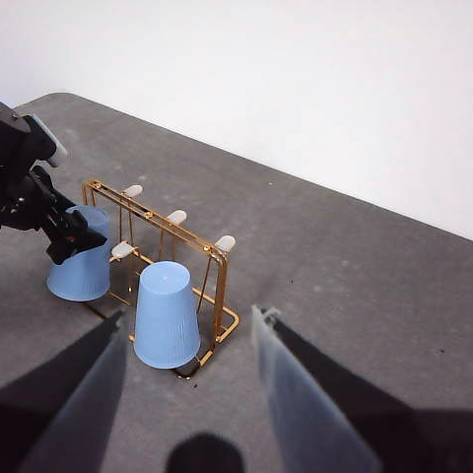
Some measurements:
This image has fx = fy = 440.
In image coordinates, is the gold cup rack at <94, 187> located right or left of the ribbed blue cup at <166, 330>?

left

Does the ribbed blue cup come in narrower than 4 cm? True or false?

false

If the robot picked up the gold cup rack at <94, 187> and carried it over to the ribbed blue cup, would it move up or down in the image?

down

